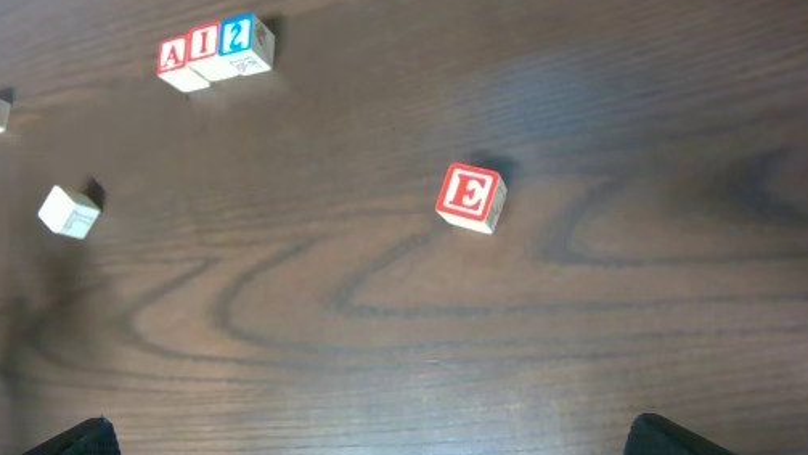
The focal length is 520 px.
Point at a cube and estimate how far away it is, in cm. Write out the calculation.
Position in the image: (471, 201)
Endpoints: (442, 188), (502, 206)
Size in pixels = √((502 − 442)² + (206 − 188)²) = 63 px
Physical size ≈ 3.6 cm
Distance = focal length × physical size / size in pixels = 520 × 3.6 / 63 = 29.7 cm
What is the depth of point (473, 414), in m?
0.303
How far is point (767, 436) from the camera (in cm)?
24.7
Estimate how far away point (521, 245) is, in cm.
30.8
